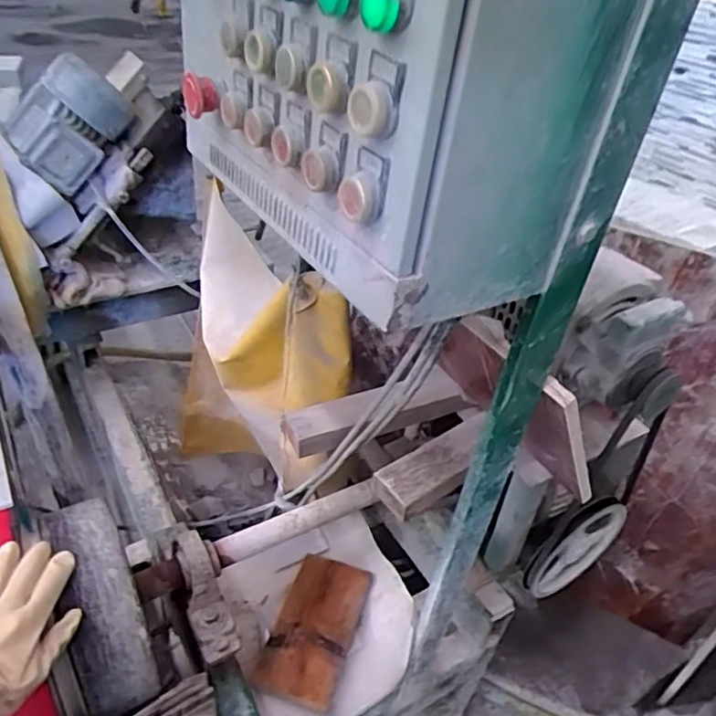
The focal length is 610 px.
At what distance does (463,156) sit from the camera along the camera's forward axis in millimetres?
394

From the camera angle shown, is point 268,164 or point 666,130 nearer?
point 268,164

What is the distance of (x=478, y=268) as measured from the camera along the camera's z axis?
1.459 ft

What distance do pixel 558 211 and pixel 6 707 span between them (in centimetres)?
63.9

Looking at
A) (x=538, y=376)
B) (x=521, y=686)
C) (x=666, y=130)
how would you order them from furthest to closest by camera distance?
1. (x=666, y=130)
2. (x=521, y=686)
3. (x=538, y=376)

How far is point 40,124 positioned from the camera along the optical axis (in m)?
0.893

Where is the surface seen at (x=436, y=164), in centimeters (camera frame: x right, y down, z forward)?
(5.1, -12.5, 39.2)

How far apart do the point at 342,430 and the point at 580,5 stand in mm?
608

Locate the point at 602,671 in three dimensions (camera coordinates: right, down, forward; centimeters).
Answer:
(57.3, 73.6, 142.3)

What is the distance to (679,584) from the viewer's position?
1.381 metres

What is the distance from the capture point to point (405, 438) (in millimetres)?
1116

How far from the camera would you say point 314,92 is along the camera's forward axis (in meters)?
0.432

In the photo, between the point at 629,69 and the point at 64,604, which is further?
the point at 64,604

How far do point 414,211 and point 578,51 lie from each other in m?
0.143

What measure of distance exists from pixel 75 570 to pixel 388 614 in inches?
21.68

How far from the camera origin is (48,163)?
91.3 cm

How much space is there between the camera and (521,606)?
1.511 meters

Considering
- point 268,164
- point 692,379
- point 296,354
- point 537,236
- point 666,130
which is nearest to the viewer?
point 537,236

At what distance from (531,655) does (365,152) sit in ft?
4.542

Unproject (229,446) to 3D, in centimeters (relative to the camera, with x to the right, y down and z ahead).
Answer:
(-29.4, 20.2, 139.0)

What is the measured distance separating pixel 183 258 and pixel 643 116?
3.141 ft

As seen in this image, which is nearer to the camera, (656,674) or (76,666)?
(76,666)

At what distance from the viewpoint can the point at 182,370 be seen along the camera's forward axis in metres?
1.815
